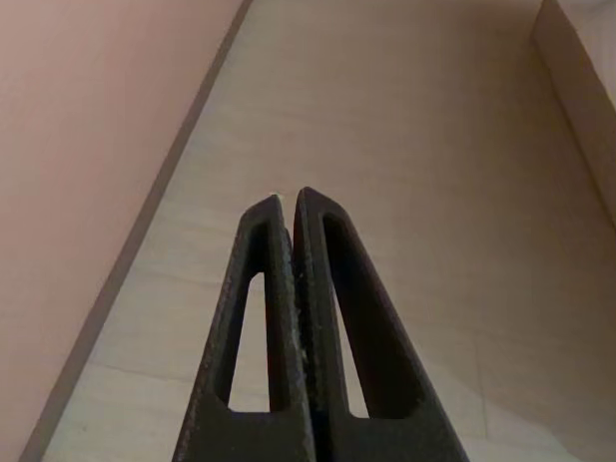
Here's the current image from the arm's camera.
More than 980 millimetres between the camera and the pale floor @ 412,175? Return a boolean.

True

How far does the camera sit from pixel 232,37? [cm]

166.0 centimetres

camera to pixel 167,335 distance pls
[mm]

927 millimetres

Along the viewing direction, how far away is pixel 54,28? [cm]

62.4 centimetres

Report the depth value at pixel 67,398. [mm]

815 millimetres

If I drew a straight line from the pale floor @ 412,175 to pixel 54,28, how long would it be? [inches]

33.1 inches

